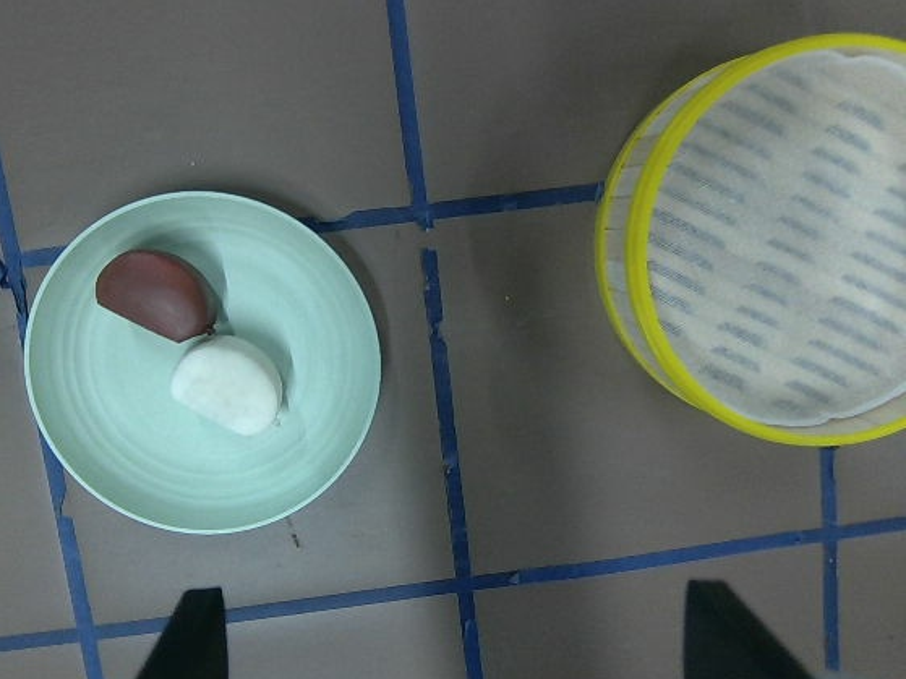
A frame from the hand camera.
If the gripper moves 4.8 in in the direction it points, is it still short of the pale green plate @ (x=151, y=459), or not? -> yes
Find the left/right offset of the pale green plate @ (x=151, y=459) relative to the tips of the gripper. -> left 0.161 m
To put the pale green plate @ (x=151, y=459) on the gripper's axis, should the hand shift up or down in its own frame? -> down
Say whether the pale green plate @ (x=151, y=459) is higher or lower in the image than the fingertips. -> higher
